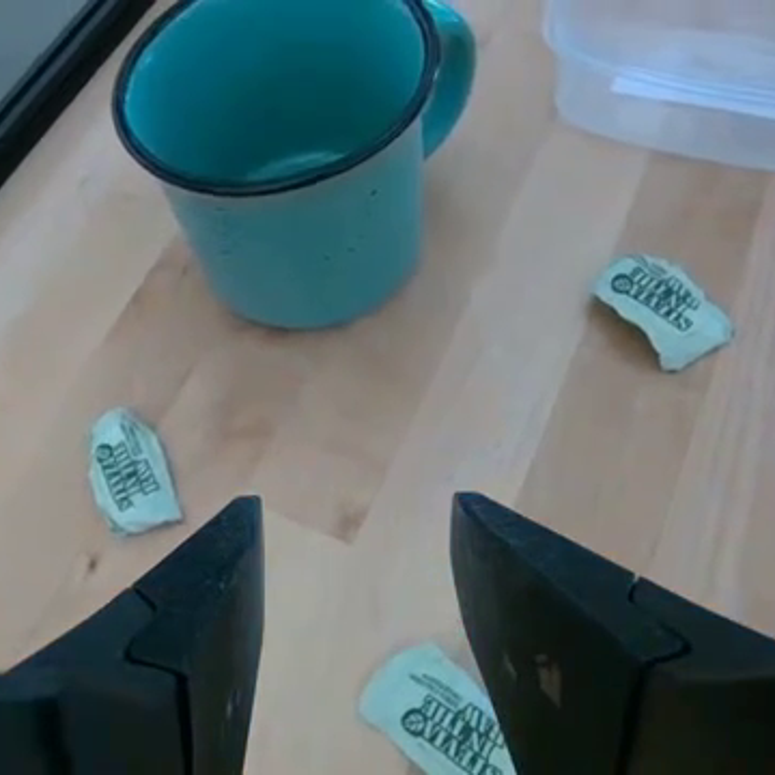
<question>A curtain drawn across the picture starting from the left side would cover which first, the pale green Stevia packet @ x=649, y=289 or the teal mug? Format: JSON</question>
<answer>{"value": "the teal mug"}</answer>
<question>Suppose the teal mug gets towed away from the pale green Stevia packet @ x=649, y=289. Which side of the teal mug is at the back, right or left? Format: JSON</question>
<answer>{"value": "right"}</answer>
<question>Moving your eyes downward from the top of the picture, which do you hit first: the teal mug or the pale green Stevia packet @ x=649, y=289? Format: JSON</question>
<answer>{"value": "the teal mug"}</answer>
